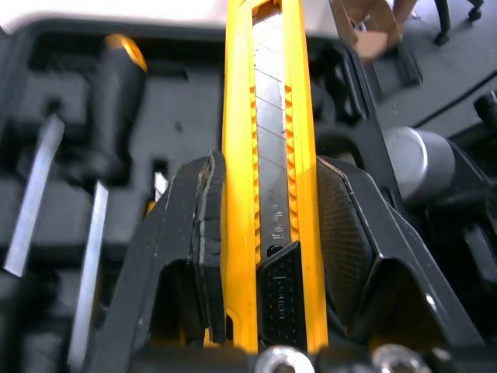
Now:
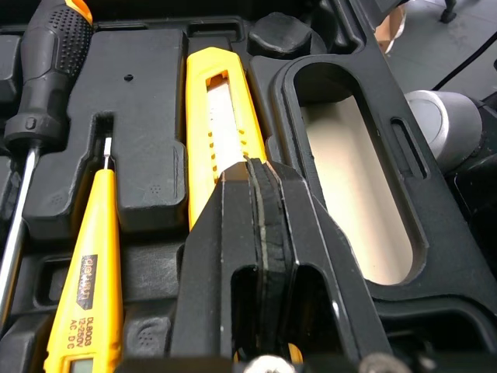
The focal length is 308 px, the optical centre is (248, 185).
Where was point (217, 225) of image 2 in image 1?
on the gripper
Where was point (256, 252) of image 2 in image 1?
on the gripper
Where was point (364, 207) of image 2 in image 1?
hidden
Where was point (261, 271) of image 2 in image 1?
on the gripper
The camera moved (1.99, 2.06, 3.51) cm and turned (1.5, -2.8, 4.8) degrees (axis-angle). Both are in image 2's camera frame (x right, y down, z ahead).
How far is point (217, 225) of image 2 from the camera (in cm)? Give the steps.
Match in image 1: it moves with the camera, so can't triangulate
Estimated depth ≈ 6.3 cm
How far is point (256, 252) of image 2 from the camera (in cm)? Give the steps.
Match in image 1: it moves with the camera, so can't triangulate
Estimated depth ≈ 5.7 cm
